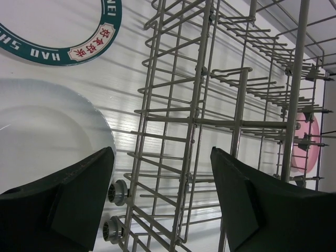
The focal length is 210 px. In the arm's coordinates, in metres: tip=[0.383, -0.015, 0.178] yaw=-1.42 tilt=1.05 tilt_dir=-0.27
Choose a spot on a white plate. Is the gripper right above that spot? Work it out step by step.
White plate: at (47, 126)
Spot straight below the gripper: (94, 144)
Offset right in the picture ≈ -0.058 m
Offset up in the picture ≈ 0.024 m
Picture right, in the arm's axes = (cos(yaw), sin(yaw)) = (cos(-1.42), sin(-1.42)) = (0.150, -0.989)
Picture up, in the arm's axes = (-sin(yaw), cos(yaw)) = (0.989, 0.150)
Move = offset right × picture right + offset up × picture up = -0.058 × (0.150, -0.989) + 0.024 × (0.989, 0.150) = (0.015, 0.061) m
Target = tip + move = (0.383, -0.015) + (0.015, 0.061) = (0.398, 0.046) m
Length of the move = √(0.015² + 0.061²) = 0.063 m
Lined up (within 0.02 m)? 0.063 ≥ 0.02, so no
